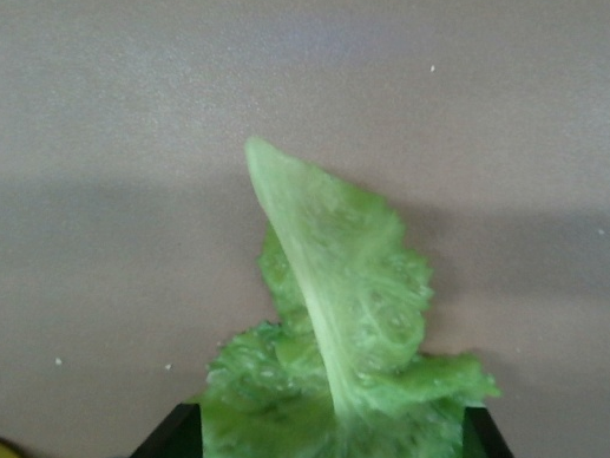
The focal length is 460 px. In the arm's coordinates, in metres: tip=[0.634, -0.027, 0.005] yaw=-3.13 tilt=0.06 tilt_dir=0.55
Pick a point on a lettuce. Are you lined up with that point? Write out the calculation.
Lettuce: pixel (333, 423)
Spot straight below the gripper: (336, 417)
Gap right in the image: about 0.000 m
Gap up in the image: about 0.004 m
Image right, in the arm's axes = (cos(yaw), sin(yaw)) = (cos(-3.13), sin(-3.13)) = (-1.000, -0.012)
Image up, in the arm's axes = (-sin(yaw), cos(yaw)) = (0.012, -1.000)
Move = gap right * image right + gap up * image up = 0.000 * (-1.000, -0.012) + 0.004 * (0.012, -1.000) = (0.000, -0.004) m
New position = tip + move = (0.634, -0.027) + (0.000, -0.004) = (0.634, -0.031) m
Length of the move = sqrt(0.000^2 + (-0.004)^2) = 0.004 m
Lined up (within 0.02 m)? 0.004 < 0.02, so yes
